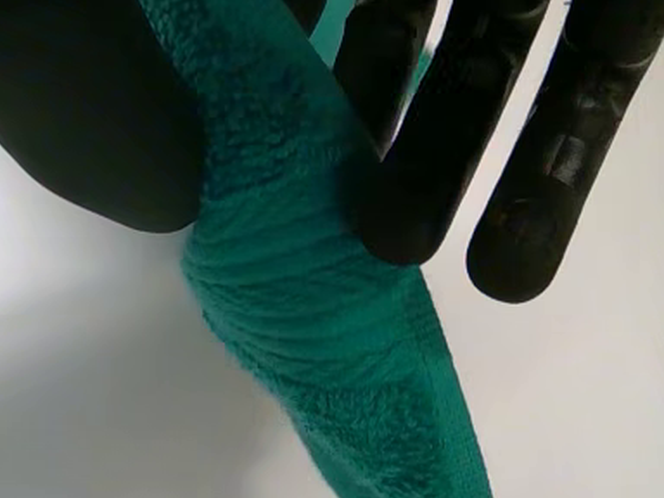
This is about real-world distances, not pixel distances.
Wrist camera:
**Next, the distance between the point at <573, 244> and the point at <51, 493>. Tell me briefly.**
Best guess: 34.6 cm.

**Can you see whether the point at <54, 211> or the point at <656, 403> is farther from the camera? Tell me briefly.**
The point at <656, 403>.

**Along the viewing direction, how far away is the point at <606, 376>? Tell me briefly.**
41.1 cm or so.

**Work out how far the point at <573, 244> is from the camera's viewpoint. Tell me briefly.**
Close to 44.7 cm.

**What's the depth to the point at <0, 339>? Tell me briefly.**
23.8 cm, roughly.

